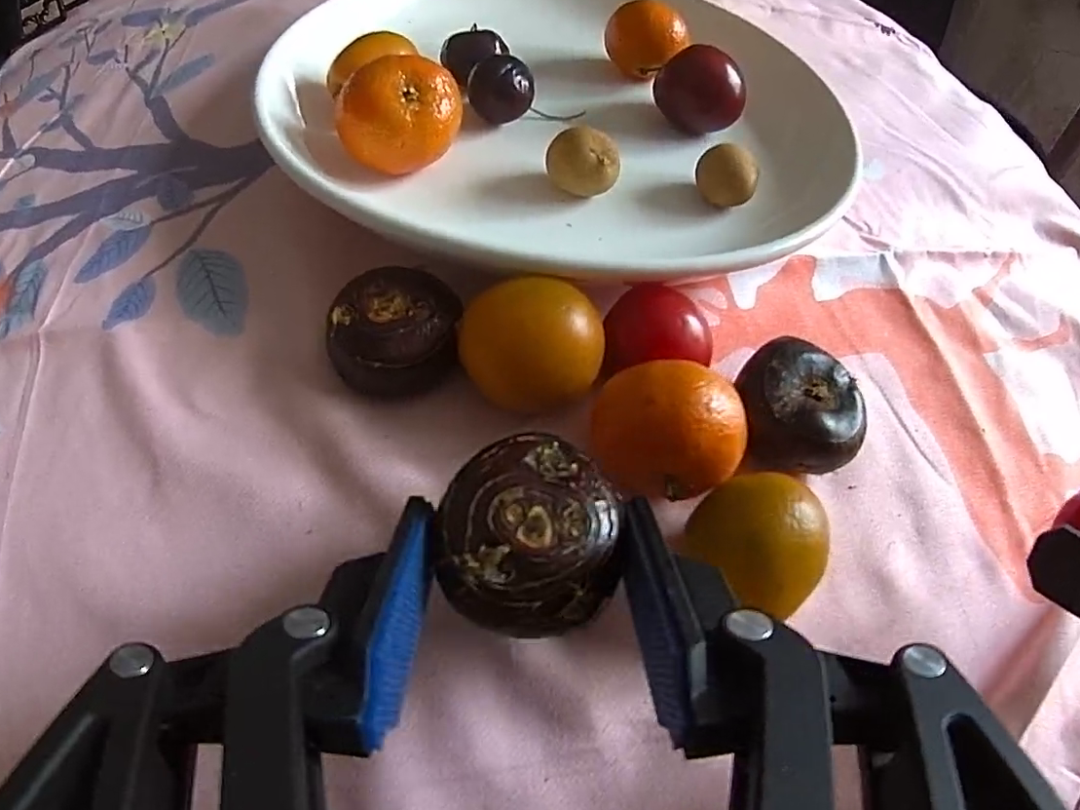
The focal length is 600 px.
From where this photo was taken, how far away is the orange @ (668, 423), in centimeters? 13.4 cm.
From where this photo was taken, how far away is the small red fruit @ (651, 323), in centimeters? 15.7 cm.
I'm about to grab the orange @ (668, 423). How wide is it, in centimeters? 3.8 cm.
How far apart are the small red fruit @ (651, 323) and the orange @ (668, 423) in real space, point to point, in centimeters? 3.4 cm.
